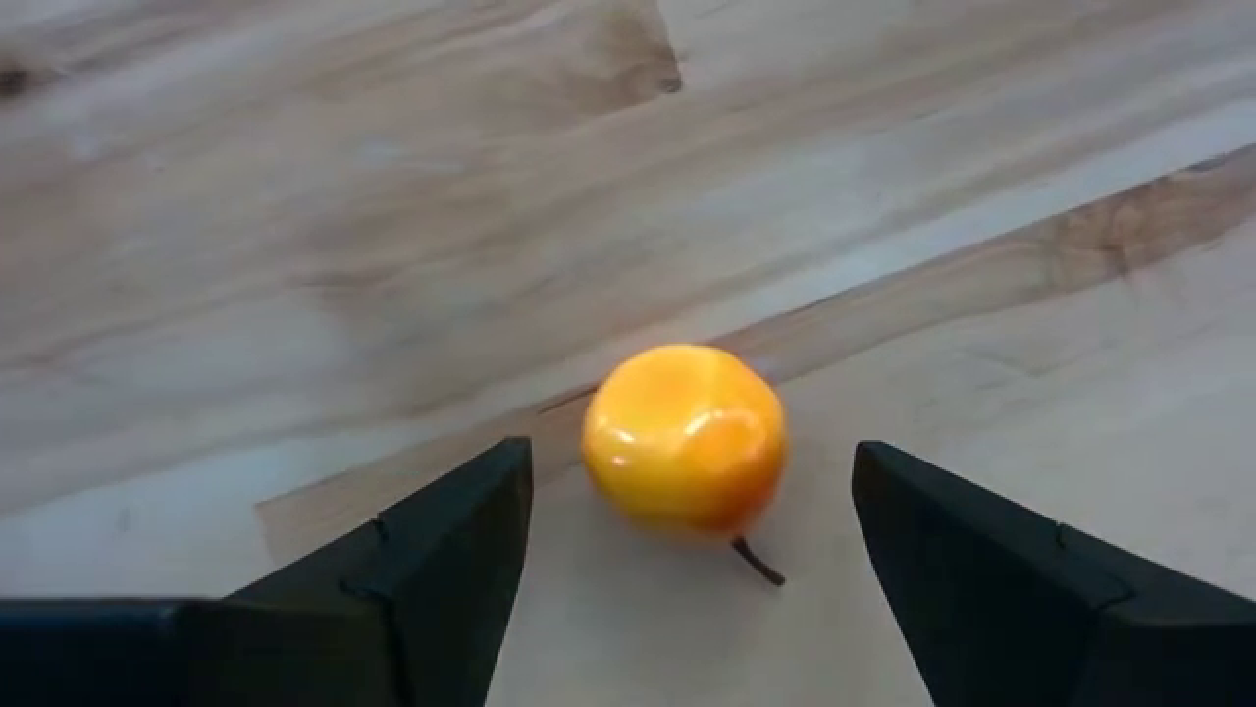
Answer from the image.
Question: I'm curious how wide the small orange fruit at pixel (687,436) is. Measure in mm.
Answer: Roughly 32 mm.

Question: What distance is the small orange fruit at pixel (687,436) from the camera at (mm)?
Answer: Roughly 92 mm.

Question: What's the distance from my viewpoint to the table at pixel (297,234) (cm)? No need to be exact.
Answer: Roughly 11 cm.

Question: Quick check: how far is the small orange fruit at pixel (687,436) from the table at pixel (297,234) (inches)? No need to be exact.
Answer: Roughly 3 in.

